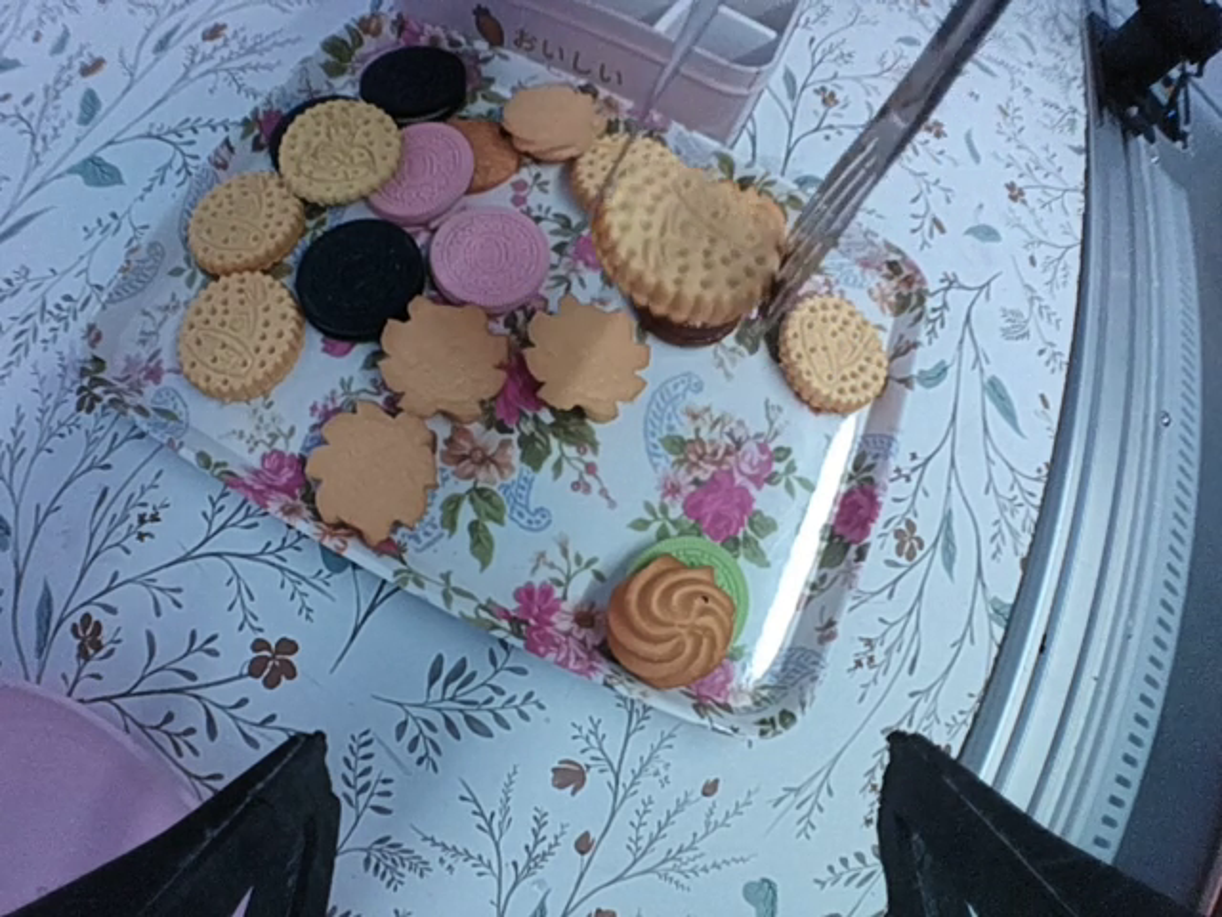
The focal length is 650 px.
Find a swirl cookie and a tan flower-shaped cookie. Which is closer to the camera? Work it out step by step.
Swirl cookie: pixel (669, 616), depth ≈ 19.1 cm
Tan flower-shaped cookie: pixel (587, 354), depth ≈ 21.6 cm
Depths: 19.1 < 21.6
Closer: swirl cookie
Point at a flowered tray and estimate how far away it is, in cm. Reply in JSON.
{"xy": [548, 501], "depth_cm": 21.6}
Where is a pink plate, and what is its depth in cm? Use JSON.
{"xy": [86, 793], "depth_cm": 15.4}
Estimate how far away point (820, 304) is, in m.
0.24
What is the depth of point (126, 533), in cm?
18.7
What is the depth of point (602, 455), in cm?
22.3
